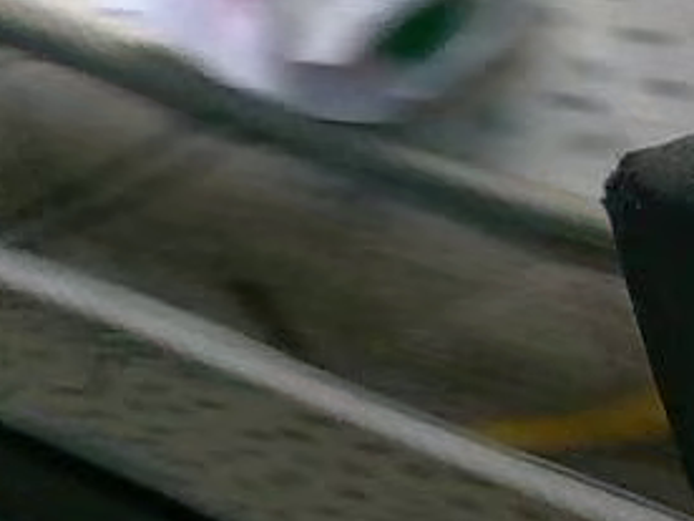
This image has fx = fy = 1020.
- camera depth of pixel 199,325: 25 cm
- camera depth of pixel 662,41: 24 cm
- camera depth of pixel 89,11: 23 cm
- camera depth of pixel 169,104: 22 cm
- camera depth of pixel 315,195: 22 cm
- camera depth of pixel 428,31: 21 cm
